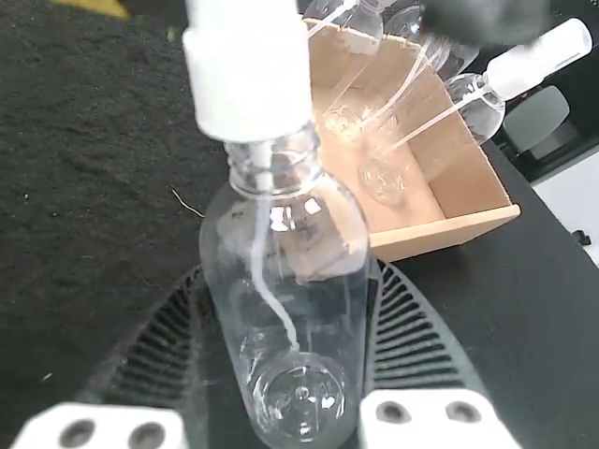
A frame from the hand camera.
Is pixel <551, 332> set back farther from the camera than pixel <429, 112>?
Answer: Yes
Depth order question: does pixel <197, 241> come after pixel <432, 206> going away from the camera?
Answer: No
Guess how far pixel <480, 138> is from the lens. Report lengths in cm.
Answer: 24 centimetres
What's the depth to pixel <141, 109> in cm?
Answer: 24 centimetres
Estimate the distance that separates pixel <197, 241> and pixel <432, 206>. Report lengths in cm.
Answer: 18 centimetres
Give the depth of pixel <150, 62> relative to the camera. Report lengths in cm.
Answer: 26 centimetres
